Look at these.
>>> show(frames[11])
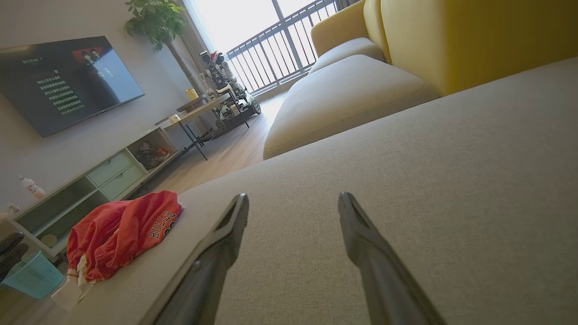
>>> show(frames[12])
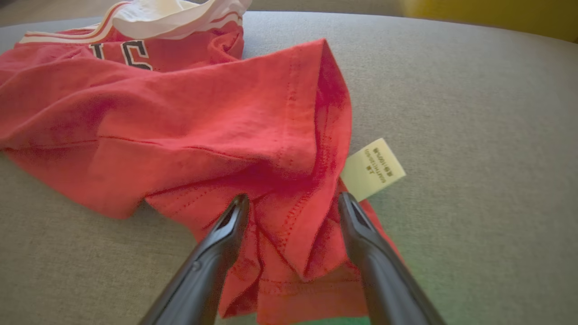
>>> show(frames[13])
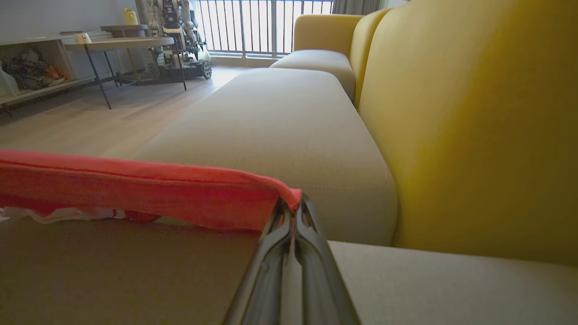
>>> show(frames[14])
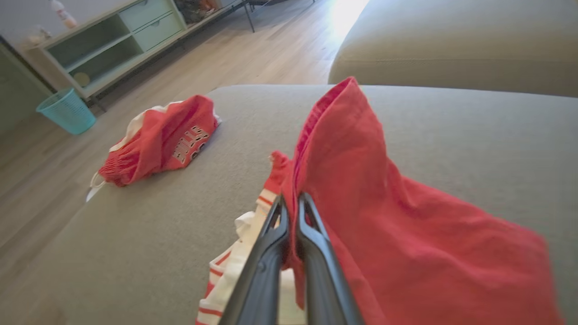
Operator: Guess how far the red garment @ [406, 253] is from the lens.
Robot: 15.3cm or so.
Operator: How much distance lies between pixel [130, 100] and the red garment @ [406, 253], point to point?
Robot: It's about 214.9cm.
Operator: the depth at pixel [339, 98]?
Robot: 13.5cm.
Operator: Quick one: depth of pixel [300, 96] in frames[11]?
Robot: I'd say 108.2cm.
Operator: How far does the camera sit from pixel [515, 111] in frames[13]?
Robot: Approximately 27.1cm.
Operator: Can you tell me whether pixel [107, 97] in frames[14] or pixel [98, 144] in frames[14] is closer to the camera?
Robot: Pixel [98, 144] in frames[14] is closest.
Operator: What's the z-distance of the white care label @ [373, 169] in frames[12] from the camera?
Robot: Estimated at 12.3cm.
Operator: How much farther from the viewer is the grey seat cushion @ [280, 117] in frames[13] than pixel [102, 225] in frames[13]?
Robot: My estimate is 34.6cm.
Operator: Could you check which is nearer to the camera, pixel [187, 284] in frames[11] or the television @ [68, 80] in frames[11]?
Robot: Pixel [187, 284] in frames[11].
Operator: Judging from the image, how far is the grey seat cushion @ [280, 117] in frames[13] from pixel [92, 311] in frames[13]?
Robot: Close to 52.4cm.
